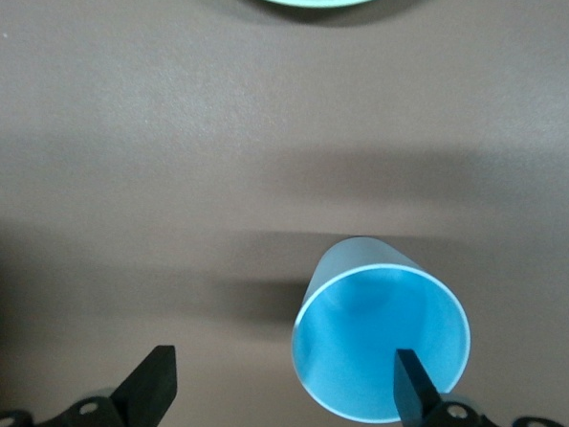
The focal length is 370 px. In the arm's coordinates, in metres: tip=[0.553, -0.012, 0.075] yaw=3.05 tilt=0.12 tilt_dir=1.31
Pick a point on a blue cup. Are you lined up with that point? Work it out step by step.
Blue cup: at (373, 304)
Spot straight below the gripper: (295, 297)
Gap right in the picture ~ 0.051 m
Gap up in the picture ~ -0.004 m
Picture right, in the arm's axes = (cos(yaw), sin(yaw)) = (cos(3.05), sin(3.05)) = (-0.996, 0.091)
Picture up, in the arm's axes = (-sin(yaw), cos(yaw)) = (-0.091, -0.996)
Move = gap right * picture right + gap up * picture up = 0.051 * (-0.996, 0.091) + (-0.004) * (-0.091, -0.996) = (-0.050, 0.009) m
New position = tip + move = (0.553, -0.012) + (-0.050, 0.009) = (0.503, -0.003) m
Length of the move = sqrt((-0.050)**2 + 0.009**2) = 0.051 m
Lined up (within 0.02 m)? 0.051 >= 0.02, so no
